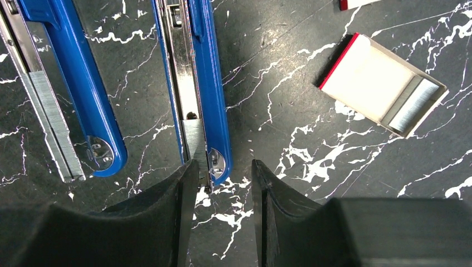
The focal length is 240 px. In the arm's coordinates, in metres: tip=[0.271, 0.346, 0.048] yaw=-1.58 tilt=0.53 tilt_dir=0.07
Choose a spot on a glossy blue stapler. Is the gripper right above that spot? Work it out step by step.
Glossy blue stapler: pixel (49, 12)
Spot straight below the gripper: (226, 148)
Offset right in the image ≈ -0.098 m
Offset up in the image ≈ 0.087 m
Image right, in the arm's axes = (cos(yaw), sin(yaw)) = (cos(-1.58), sin(-1.58)) = (-0.009, -1.000)
Image up, in the arm's axes = (-sin(yaw), cos(yaw)) = (1.000, -0.009)
Move = offset right × image right + offset up × image up = -0.098 × (-0.009, -1.000) + 0.087 × (1.000, -0.009) = (0.088, 0.097) m
New position = tip + move = (0.271, 0.346) + (0.088, 0.097) = (0.359, 0.443) m
Distance to move = √(0.088² + 0.097²) = 0.131 m
Lined up (within 0.02 m)? 0.131 ≥ 0.02, so no
